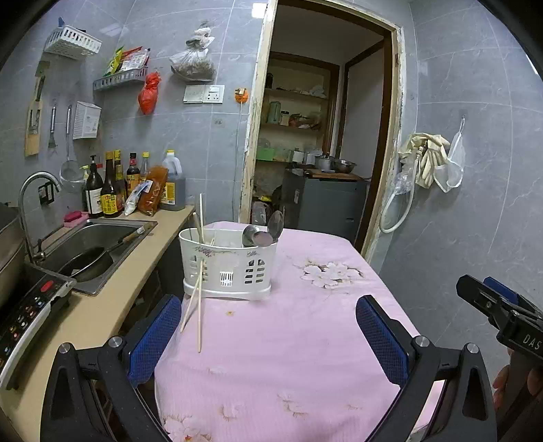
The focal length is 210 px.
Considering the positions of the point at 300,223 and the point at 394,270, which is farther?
the point at 300,223

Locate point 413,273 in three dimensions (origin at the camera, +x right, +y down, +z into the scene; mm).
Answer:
(711, 247, 864)

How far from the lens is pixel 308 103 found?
203.4 cm

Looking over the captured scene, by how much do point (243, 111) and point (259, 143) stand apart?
1298 millimetres

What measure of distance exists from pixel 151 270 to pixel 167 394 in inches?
13.12

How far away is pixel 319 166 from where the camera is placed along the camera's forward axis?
1605mm

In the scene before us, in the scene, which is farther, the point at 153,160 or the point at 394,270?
the point at 394,270

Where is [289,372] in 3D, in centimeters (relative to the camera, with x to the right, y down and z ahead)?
(2.7, 22.1, 25.4)

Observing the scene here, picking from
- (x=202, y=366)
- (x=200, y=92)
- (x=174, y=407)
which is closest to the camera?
(x=174, y=407)

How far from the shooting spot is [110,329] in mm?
249

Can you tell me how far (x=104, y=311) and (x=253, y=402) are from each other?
0.313 metres

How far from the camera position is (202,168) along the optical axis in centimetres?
86.7

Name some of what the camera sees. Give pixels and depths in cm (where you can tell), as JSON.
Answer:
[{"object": "doorway", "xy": [317, 152]}, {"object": "sink", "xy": [93, 245]}, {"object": "chopstick", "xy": [202, 221]}, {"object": "white slotted utensil caddy", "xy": [227, 269], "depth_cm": 37.4}, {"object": "counter", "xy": [100, 306], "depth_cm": 28.5}, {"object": "pink-clothed table", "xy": [289, 348], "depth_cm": 30.0}]

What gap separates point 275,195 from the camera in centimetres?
195.2

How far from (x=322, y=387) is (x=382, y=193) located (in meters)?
1.019

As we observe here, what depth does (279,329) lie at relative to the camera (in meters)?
0.340

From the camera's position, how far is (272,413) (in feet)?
0.601

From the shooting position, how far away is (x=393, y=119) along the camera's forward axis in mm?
888
